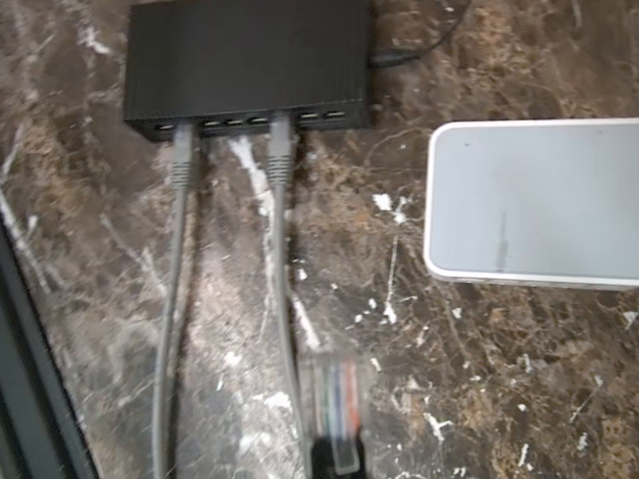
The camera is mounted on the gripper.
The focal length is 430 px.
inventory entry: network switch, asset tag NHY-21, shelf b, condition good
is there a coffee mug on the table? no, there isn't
From the camera, how far is the matte rectangular black switch at (244, 57)? Give it in cm. Just the number. 24.2
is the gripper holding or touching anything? no gripper is clearly visible, but a clear cable connector with colored wires is close to the camera at the bottom.
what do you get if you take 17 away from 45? 28
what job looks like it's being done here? it looks like network cables are being plugged into or unplugged from a black box with ports.
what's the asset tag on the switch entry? NHY-21
Tell me the distance from the viewpoint to the veined marble tabletop at (595, 435). Give it in cm. Just the number. 18.5
